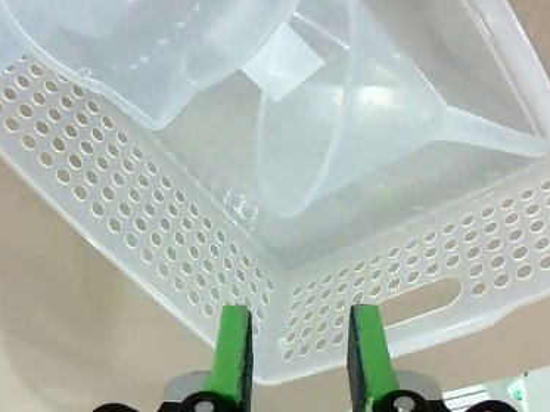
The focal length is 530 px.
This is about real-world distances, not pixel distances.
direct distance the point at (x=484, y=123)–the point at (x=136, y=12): 18.7 cm
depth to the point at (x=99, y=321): 43.8 cm
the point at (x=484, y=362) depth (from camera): 37.9 cm
